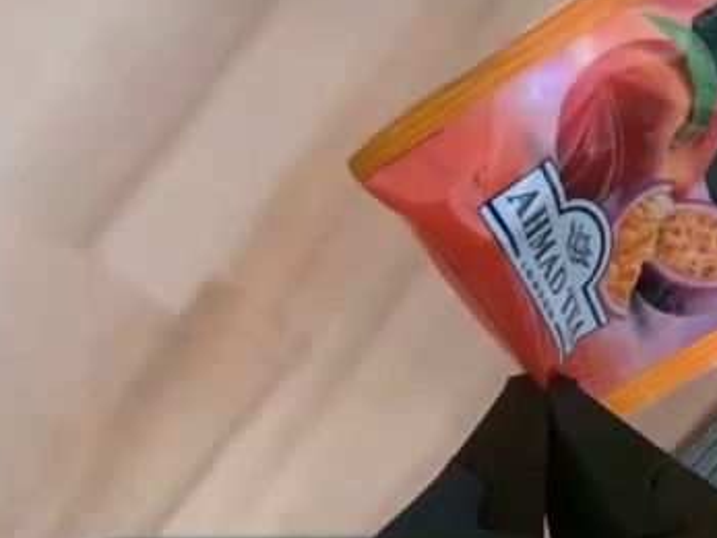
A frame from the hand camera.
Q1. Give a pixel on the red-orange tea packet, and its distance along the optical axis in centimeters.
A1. (645, 164), 9.3 centimetres

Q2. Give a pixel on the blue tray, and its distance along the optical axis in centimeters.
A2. This photo doesn't show any blue tray.

